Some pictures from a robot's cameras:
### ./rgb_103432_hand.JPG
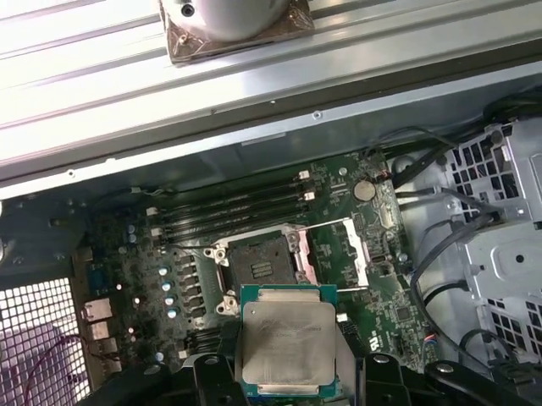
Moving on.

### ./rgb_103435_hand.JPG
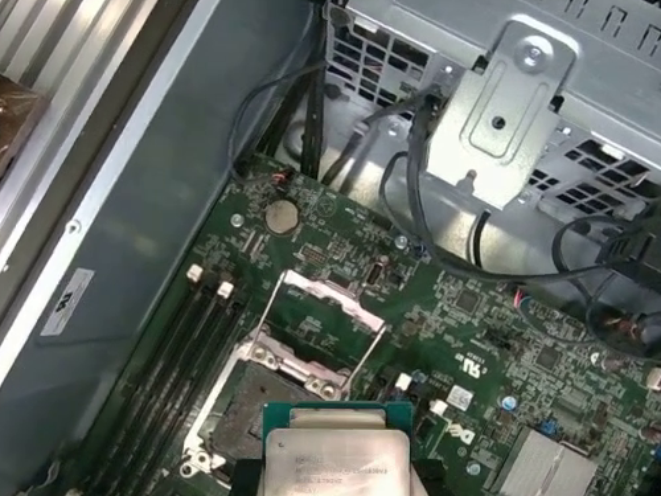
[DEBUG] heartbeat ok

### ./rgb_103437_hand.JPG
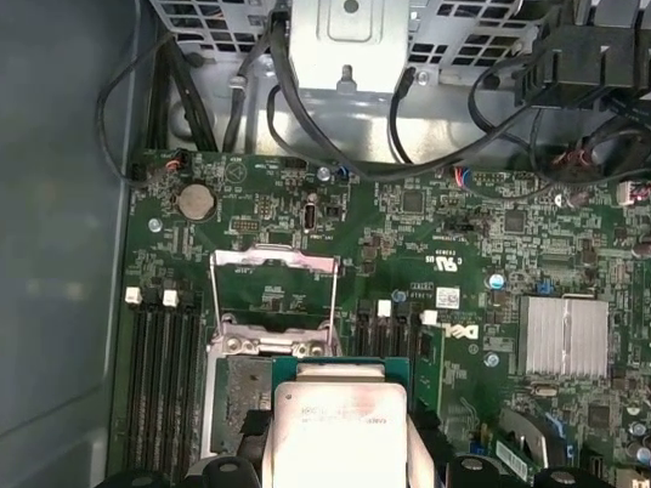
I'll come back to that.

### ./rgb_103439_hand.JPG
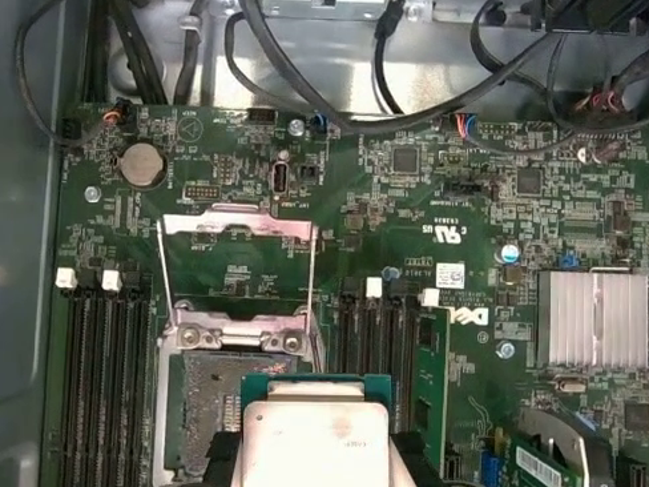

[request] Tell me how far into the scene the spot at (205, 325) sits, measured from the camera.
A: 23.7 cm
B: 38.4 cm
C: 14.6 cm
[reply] A
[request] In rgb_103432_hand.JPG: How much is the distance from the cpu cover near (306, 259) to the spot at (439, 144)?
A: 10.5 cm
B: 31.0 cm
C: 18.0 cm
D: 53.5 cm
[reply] C
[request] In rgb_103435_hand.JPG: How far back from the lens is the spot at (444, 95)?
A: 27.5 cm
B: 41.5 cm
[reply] A
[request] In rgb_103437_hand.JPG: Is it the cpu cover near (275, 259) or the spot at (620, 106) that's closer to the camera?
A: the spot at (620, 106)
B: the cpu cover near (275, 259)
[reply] A
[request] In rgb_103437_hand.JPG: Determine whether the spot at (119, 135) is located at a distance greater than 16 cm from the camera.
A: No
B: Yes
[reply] B
